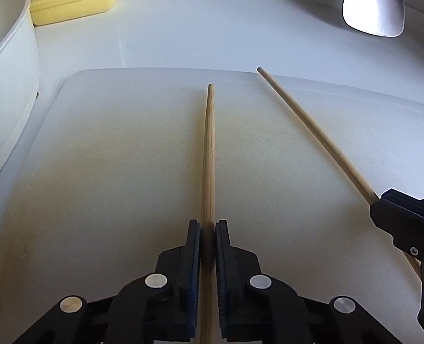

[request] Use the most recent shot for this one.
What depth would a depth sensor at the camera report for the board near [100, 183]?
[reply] 14.6 centimetres
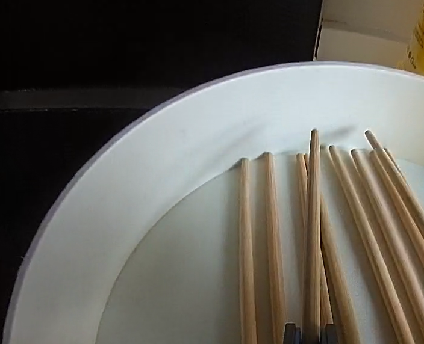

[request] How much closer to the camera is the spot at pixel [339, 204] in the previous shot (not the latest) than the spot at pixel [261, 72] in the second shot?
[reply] 3.2 centimetres
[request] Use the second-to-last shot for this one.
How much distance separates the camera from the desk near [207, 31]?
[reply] 24.8 centimetres
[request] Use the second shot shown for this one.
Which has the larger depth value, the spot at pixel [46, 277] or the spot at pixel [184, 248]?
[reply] the spot at pixel [184, 248]
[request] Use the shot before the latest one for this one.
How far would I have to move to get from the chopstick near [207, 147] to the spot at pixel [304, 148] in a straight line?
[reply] 6.0 centimetres
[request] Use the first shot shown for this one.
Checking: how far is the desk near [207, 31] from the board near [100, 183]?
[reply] 18.9 centimetres
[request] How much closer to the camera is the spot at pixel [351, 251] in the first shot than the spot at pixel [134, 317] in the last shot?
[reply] 3.4 centimetres
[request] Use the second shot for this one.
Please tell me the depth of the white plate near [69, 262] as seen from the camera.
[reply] 14.4 centimetres
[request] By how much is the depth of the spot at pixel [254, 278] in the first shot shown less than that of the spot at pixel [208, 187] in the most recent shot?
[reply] 12.2 centimetres
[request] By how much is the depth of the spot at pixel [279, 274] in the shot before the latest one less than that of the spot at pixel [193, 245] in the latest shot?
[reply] 6.1 centimetres
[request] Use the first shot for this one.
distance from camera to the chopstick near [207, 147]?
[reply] 15.7 centimetres
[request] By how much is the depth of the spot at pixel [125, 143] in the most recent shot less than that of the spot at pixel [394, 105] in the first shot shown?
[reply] 3.6 centimetres
